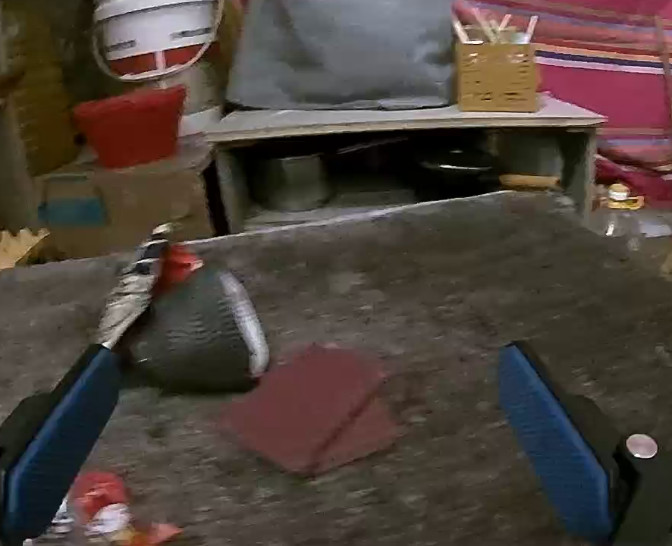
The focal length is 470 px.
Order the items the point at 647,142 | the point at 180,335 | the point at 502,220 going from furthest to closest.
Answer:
the point at 647,142, the point at 502,220, the point at 180,335

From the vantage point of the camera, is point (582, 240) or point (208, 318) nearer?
point (208, 318)

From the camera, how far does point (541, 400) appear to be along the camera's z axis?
3.47 inches

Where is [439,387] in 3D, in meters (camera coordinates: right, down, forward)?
(0.067, 0.074, 0.293)

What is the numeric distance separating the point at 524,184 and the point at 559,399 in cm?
80.4

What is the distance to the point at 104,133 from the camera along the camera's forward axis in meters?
0.751

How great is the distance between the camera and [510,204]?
529 mm

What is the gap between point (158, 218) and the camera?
2.443ft

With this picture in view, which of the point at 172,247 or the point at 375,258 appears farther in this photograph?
the point at 375,258

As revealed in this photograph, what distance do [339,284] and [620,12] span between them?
1261 mm

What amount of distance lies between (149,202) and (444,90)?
586mm

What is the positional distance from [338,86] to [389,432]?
2.563 feet

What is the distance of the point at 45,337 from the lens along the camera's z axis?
1.153ft

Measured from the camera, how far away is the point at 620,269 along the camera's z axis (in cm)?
38.2

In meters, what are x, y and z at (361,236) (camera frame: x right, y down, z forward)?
(0.027, -0.038, 0.490)

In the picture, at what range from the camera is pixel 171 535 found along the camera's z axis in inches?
7.49

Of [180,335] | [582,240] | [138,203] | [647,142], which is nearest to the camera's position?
[180,335]

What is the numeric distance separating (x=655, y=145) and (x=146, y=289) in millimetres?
1505

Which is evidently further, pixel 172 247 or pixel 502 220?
pixel 502 220

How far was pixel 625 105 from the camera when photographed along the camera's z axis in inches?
44.94

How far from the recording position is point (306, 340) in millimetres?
349

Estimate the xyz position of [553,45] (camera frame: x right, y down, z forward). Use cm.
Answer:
(60.1, -59.4, 106.1)

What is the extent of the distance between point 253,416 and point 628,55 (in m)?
1.414
